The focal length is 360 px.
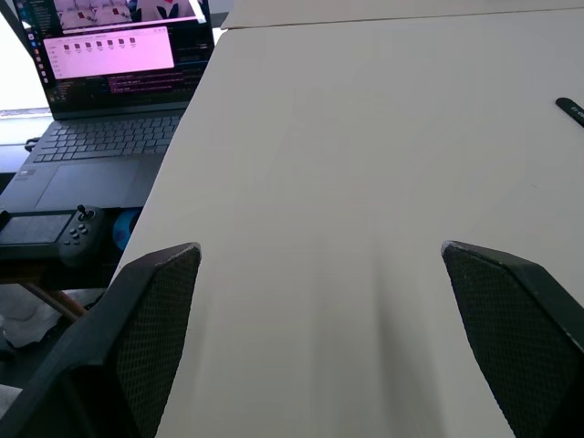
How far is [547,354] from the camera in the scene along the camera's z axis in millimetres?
62

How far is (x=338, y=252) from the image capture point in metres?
0.169

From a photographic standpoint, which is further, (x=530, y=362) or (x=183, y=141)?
(x=183, y=141)

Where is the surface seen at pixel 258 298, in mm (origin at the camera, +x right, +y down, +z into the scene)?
(-14, 35, 156)

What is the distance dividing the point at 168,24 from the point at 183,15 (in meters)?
0.030

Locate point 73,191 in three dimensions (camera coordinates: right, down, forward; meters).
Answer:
(-0.294, -0.036, 0.482)

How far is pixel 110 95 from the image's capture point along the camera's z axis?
63.1cm

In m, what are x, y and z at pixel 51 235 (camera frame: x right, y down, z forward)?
(-0.283, 0.021, 0.421)

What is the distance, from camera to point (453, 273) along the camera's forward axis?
95 mm

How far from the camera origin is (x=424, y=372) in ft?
0.426

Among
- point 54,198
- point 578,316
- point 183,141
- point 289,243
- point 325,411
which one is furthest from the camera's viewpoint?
point 54,198

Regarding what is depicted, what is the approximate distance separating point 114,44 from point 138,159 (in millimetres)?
225

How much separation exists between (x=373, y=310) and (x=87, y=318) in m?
0.114

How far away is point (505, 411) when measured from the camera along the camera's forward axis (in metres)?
0.074

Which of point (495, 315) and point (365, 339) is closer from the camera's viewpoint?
point (495, 315)

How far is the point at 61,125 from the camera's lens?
618 mm

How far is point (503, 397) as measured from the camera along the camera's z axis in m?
0.075

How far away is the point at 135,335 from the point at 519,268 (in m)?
0.075

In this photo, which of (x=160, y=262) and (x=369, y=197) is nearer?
(x=160, y=262)

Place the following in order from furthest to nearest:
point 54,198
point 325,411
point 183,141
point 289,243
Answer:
point 54,198
point 183,141
point 289,243
point 325,411

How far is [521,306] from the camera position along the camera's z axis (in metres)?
0.068

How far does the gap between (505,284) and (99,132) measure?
0.647 meters

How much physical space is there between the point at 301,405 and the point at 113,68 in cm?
65.2
